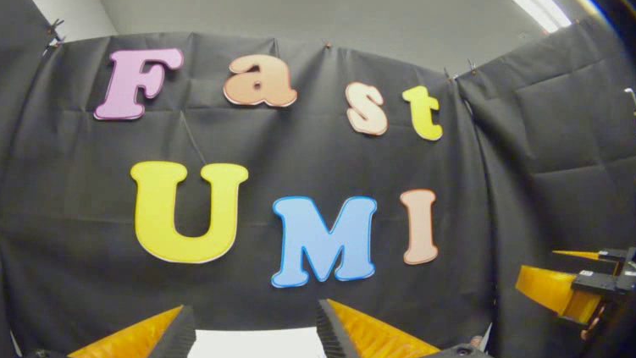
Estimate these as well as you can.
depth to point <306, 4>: 74.2 inches
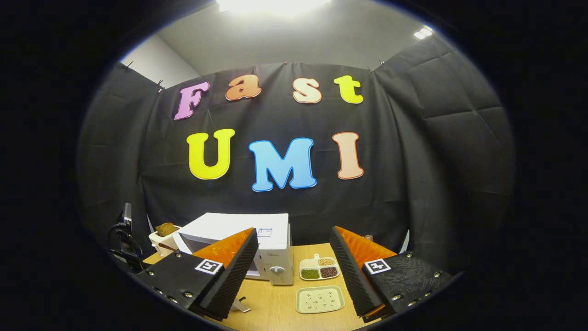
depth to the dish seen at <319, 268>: 18.1 inches
